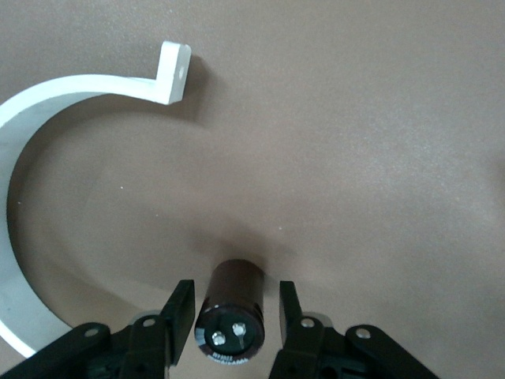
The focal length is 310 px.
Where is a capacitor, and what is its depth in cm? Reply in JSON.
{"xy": [229, 327], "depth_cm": 12.6}
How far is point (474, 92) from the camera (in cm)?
14.5
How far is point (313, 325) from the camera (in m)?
0.115
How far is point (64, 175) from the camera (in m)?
0.158
